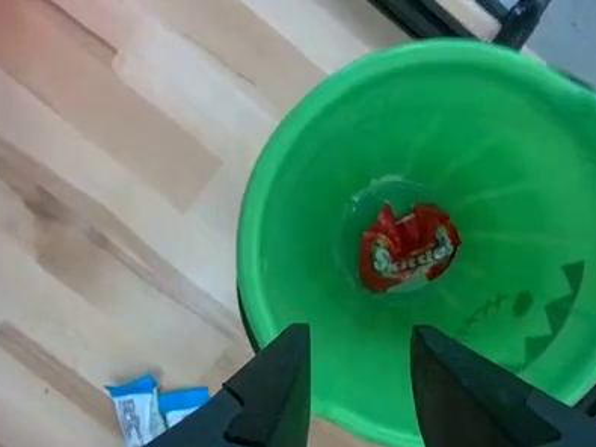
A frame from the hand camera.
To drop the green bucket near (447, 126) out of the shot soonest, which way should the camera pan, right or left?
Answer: left
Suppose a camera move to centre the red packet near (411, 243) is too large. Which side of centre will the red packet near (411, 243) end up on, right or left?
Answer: left
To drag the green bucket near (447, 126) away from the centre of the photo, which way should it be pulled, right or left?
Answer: right
